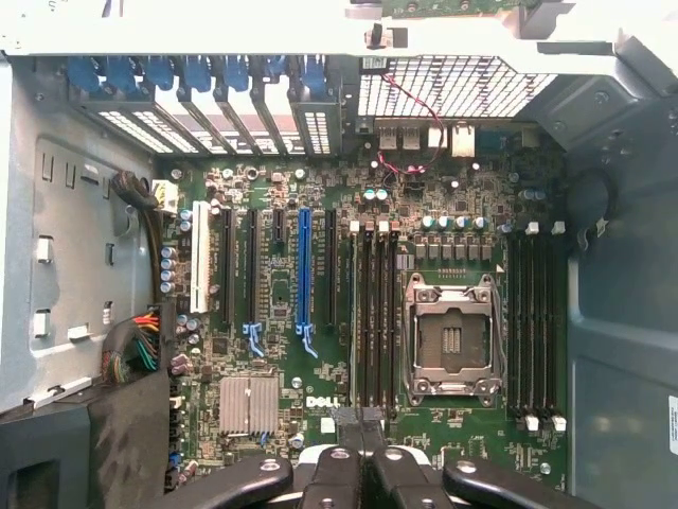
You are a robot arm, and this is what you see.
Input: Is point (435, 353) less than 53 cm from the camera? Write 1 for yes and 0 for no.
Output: 1
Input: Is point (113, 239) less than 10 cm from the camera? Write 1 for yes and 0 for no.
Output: 0
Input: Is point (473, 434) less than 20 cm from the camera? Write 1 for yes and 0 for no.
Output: 0
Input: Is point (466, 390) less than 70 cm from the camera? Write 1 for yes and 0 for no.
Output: 1
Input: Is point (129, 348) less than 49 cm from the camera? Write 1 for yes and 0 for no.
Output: 1
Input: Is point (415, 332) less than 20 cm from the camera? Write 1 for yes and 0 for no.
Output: 0
